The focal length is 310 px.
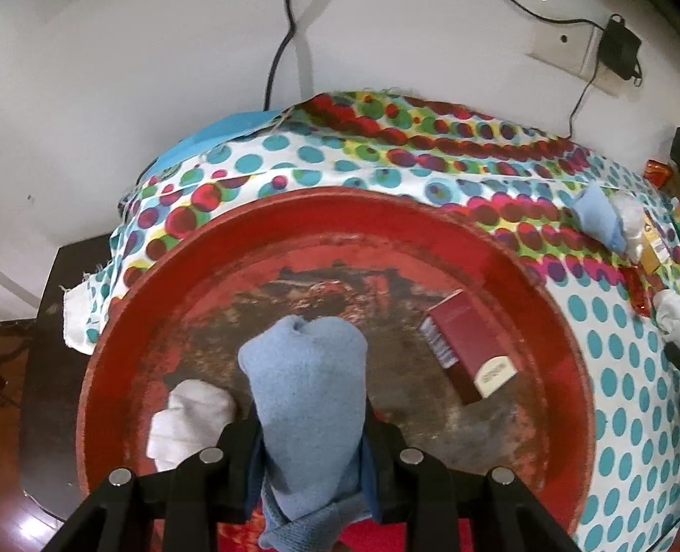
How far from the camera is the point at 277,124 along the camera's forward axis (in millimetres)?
258

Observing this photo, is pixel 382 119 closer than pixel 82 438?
No

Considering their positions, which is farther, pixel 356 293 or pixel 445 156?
pixel 445 156

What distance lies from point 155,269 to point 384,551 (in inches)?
8.35

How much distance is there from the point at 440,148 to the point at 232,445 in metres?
0.321

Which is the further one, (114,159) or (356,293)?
(114,159)

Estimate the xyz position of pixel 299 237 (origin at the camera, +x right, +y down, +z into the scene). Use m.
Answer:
(-0.030, -0.030, 0.230)

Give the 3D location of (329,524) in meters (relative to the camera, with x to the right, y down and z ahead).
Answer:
(-0.001, 0.082, 0.078)

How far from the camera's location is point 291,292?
0.693 feet

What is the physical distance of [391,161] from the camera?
0.282m

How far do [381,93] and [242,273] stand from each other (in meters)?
0.237

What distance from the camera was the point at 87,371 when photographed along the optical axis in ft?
0.458

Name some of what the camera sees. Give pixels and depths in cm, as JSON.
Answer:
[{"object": "white rolled sock", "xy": [190, 420], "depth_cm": 12.9}, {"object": "dark red box", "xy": [466, 349], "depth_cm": 16.2}, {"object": "round red tray", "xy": [561, 339], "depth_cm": 16.2}, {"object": "light blue rolled sock", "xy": [306, 384], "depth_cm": 9.6}]

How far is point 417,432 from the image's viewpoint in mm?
165

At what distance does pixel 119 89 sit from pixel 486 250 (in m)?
0.405

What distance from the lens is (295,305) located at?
206 millimetres

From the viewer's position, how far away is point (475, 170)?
28.1 cm

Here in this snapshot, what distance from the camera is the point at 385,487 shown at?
64 millimetres
